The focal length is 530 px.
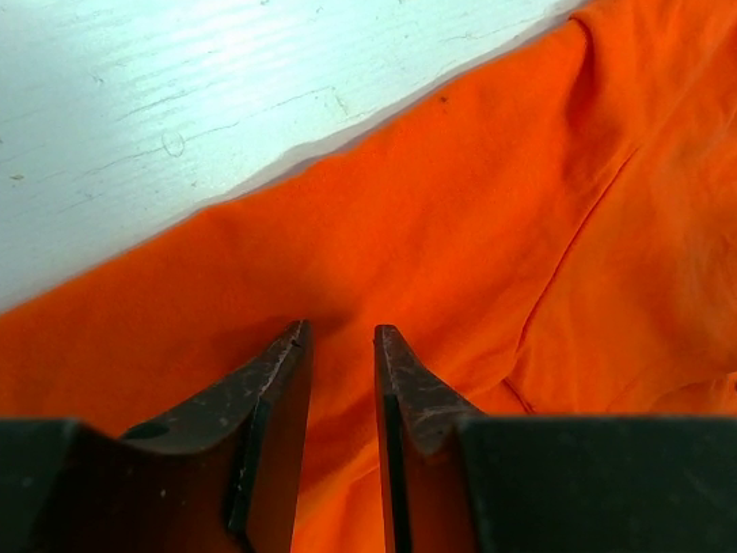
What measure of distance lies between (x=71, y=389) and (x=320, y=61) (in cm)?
10.3

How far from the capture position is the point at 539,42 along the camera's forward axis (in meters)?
0.169

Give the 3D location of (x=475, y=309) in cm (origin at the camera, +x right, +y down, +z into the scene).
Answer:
(3.6, 1.1, 17.8)

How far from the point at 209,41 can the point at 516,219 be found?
0.365 ft

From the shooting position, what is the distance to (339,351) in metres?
0.160

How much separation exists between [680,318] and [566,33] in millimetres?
138

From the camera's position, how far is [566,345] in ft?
0.684

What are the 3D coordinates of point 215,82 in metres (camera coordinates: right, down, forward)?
(-0.038, -0.048, 0.130)

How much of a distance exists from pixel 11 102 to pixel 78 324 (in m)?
0.050

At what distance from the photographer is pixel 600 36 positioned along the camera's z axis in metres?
0.173

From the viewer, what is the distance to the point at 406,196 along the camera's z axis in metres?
0.161

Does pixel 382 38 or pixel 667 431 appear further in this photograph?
pixel 382 38

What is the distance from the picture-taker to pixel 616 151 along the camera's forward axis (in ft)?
0.622

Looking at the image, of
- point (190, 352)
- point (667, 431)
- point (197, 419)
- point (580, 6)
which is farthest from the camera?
point (580, 6)

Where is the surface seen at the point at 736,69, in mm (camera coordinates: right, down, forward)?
(149, -84, 216)

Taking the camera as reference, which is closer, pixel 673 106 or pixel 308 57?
pixel 308 57

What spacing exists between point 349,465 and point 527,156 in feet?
0.375

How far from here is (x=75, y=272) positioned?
124 mm

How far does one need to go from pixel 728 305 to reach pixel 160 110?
0.258 metres

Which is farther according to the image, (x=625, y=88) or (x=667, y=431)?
(x=625, y=88)

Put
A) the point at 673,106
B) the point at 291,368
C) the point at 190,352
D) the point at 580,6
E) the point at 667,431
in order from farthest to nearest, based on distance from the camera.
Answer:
the point at 673,106 → the point at 580,6 → the point at 190,352 → the point at 291,368 → the point at 667,431

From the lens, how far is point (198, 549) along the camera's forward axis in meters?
0.062

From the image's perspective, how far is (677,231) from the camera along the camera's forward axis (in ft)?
0.725
